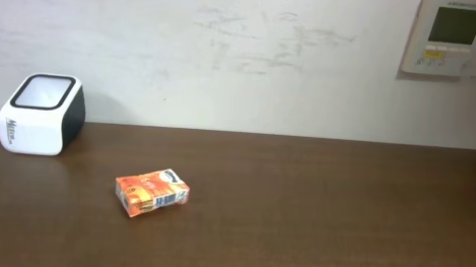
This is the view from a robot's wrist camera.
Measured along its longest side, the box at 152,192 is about 82 mm.
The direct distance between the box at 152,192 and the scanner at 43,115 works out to 224 mm.
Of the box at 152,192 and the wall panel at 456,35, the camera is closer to the box.
